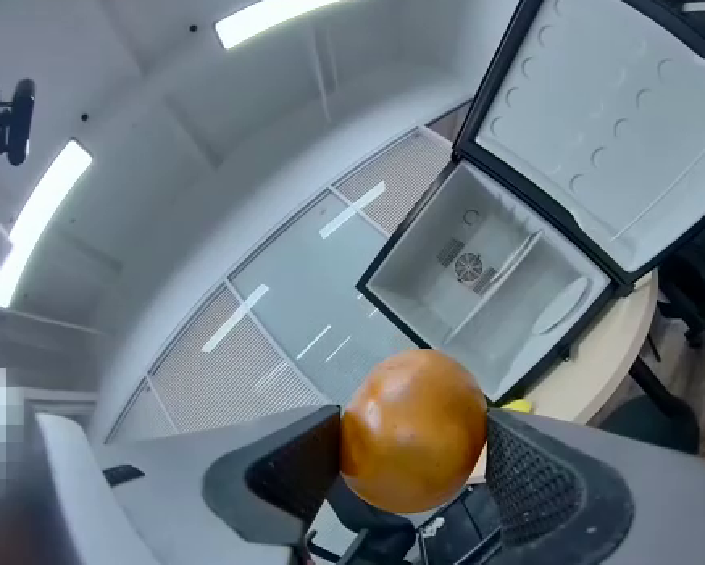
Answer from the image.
Estimate the camera's range to the spot at pixel (236,217).
(A) 26.3 feet
(B) 7.0 feet
(C) 13.6 feet
(D) 3.6 feet
=> (B)
Would you say the orange at (413,430) or the spot at pixel (436,255) is farther from the camera?
(A) the spot at pixel (436,255)
(B) the orange at (413,430)
=> (A)
What's the 3D distance the spot at pixel (313,157) to the spot at pixel (449,418)?
(A) 14.9 feet
(B) 2.5 feet
(C) 8.2 feet
(D) 4.5 feet
=> (C)
What is the distance between the orange at (413,430) and the spot at pixel (236,217), measured point to point?
(A) 1.0 feet
(B) 2.0 feet
(C) 4.0 feet
(D) 7.9 feet
=> (D)
Determine the distance from the spot at pixel (436,255) to the spot at pixel (396,71).
(A) 10.3 feet
(B) 18.2 feet
=> (A)
